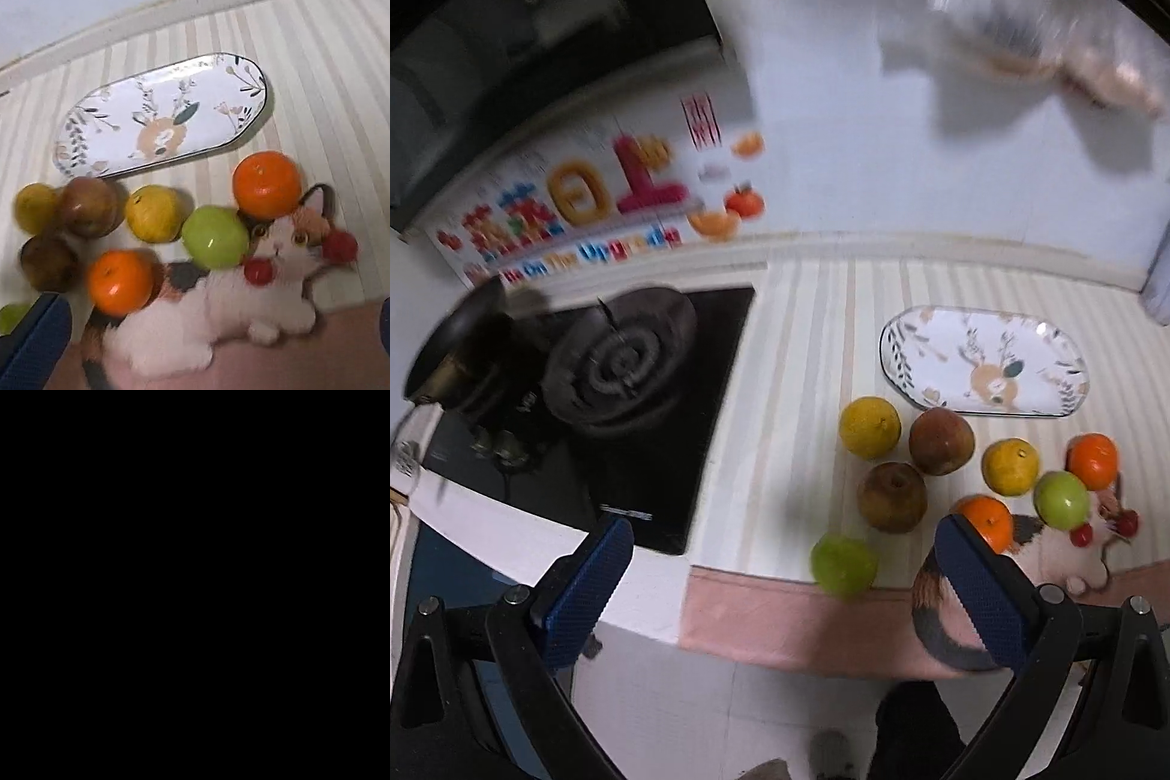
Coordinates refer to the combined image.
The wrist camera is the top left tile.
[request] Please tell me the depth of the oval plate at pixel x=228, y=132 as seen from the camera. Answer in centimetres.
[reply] 42.2cm
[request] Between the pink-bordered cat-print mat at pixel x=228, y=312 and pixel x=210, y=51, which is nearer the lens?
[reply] the pink-bordered cat-print mat at pixel x=228, y=312
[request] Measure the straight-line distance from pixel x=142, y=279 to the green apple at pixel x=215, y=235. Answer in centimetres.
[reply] 7.9cm
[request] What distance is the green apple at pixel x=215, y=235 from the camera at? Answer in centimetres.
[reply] 32.7cm
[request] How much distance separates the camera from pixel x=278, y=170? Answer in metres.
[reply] 0.338m
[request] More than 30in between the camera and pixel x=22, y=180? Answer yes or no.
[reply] no
